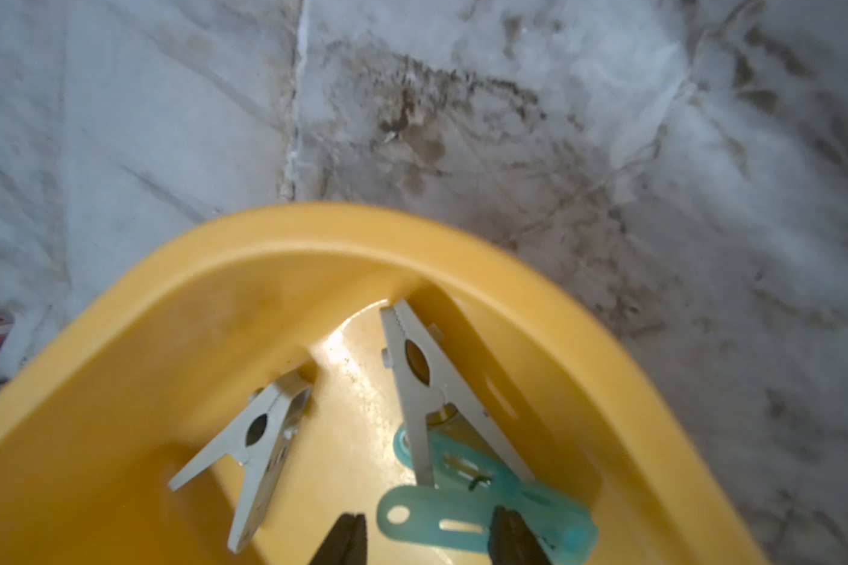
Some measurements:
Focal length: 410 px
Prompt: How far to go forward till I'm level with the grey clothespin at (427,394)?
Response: About 2.5 centimeters.

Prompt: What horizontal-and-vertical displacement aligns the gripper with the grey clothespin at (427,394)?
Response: Go 0.2 centimeters left and 1.8 centimeters up.

